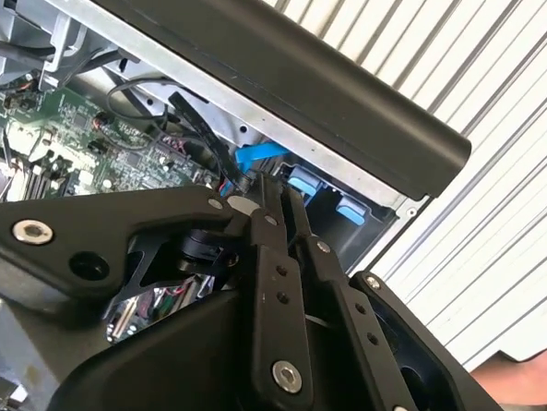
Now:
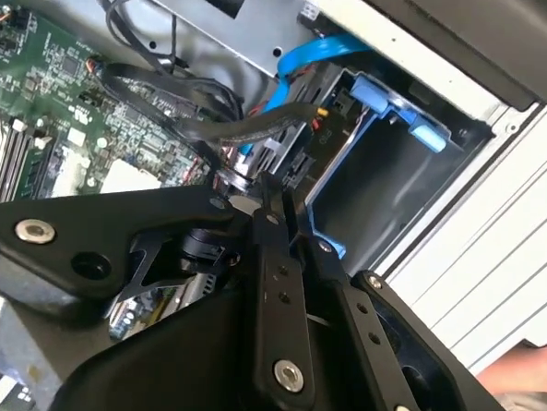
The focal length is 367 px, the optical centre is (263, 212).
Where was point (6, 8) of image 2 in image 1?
[29, 76]
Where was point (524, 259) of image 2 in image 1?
[484, 287]
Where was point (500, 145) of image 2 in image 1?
[404, 224]
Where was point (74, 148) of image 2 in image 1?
[84, 186]
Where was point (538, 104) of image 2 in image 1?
[428, 197]
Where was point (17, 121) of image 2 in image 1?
[36, 166]
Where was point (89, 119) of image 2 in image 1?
[96, 163]
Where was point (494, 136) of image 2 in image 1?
[399, 217]
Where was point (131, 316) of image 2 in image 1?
[134, 329]
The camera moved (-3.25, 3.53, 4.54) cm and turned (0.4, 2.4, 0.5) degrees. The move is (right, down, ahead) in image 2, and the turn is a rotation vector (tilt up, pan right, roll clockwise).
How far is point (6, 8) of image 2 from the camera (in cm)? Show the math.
In image 1: (29, 76)
Lens distortion: small
Without the rotation = (29, 76) rotated by (-0.4, -2.4, -0.5) degrees = (6, 77)
Disparity in y = 77 - 8 = 69 px
Pixels from centre = 77 - 212 = -135 px
Depth = (focal length · move down - pixels from centre · move ahead) / disparity = (367 · 3.53 - (-135) · 4.54) / 69 = (1295.51 - (-612.9)) / 69 = 1908.41 / 69 = 27.7 cm
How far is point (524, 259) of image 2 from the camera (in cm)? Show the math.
In image 1: (484, 287)
Lens distortion: small
Without the rotation = (484, 287) rotated by (-0.4, -2.4, -0.5) degrees = (464, 286)
Disparity in x = 464 - 524 = -60 px
Pixels from centre = 464 - 263 = 201 px
Depth = (focal length · move right - pixels from centre · move ahead) / disparity = (367 · (-3.25) - 201 · 4.54) / (-60) = (-1192.75 - 912.54) / (-60) = -2105.29 / (-60) = 35.1 cm
